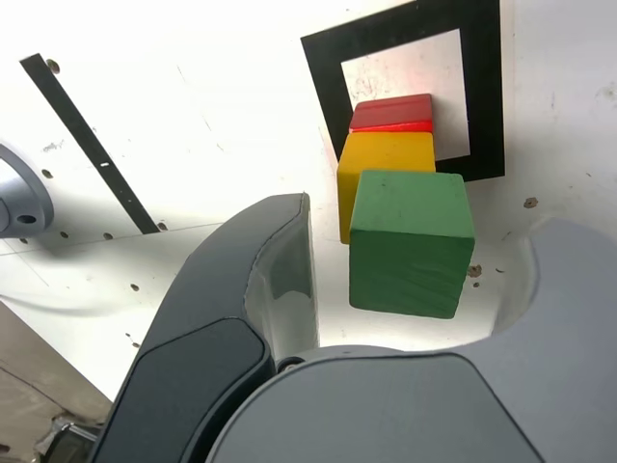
- Tell me how far into the scene the spot at (105, 376) sits, measured from the camera. Measure in millimetres.
- 545 mm from the camera.
- Of the two, the spot at (580, 200) and the spot at (569, 37), which is closest to the camera?
- The spot at (569, 37) sits closer.
- Compute the depth of the spot at (175, 137) in camera coordinates. Measure in millimetres.
- The camera is 260 mm from the spot at (175, 137).
- Which is further into the scene, the spot at (379, 140) or the spot at (85, 413)?
- The spot at (85, 413), it's more distant.
- distance from camera to the spot at (315, 68)? Measure in millimetres.
- 212 mm.
- What distance separates the spot at (379, 140) from the spot at (580, 200)? Measure in millimetres.
- Looks like 142 mm.
- How far would I have to move to get from the spot at (85, 413) to the spot at (105, 376) in a straight line? Measure in millimetres.
- About 2993 mm.
